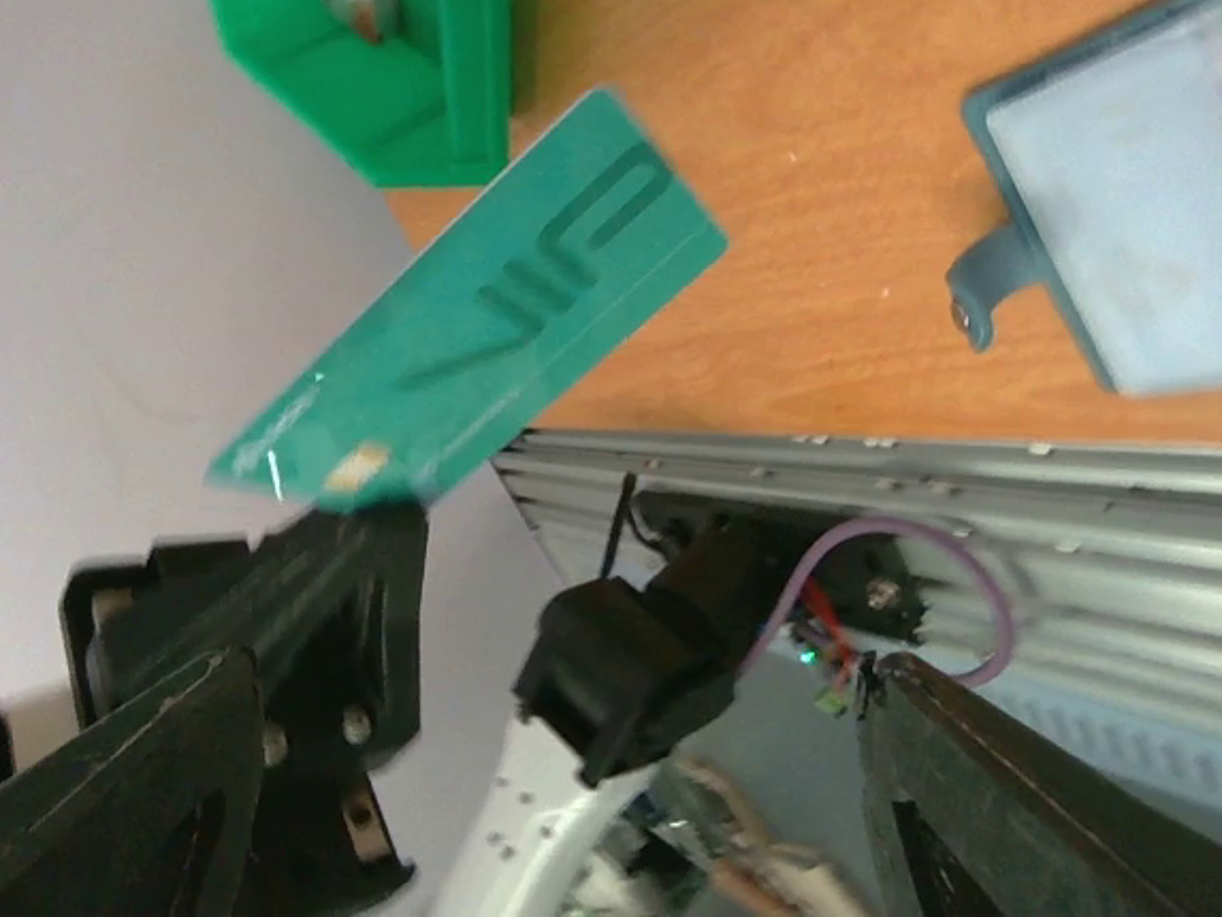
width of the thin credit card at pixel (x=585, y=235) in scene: 0.036 m
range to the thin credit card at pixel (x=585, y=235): 0.144 m
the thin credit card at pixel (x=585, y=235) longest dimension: 0.091 m
